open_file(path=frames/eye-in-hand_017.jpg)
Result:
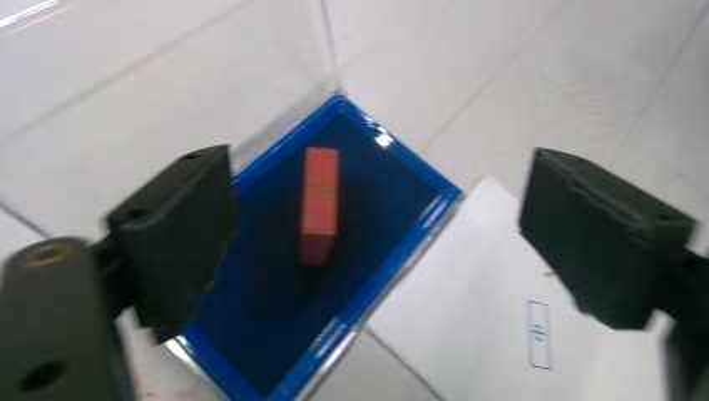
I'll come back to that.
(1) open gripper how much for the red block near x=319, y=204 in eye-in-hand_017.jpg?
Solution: 0.5 inches
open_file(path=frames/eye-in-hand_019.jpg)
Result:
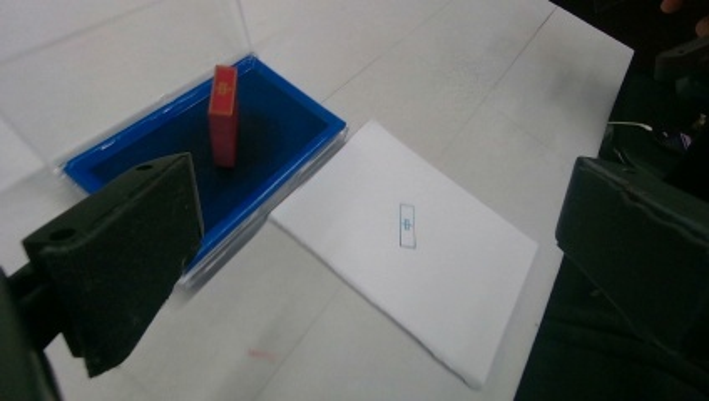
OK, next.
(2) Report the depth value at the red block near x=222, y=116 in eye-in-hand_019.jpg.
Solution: 6.5 inches
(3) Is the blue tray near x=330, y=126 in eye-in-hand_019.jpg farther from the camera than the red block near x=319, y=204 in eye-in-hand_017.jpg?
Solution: yes
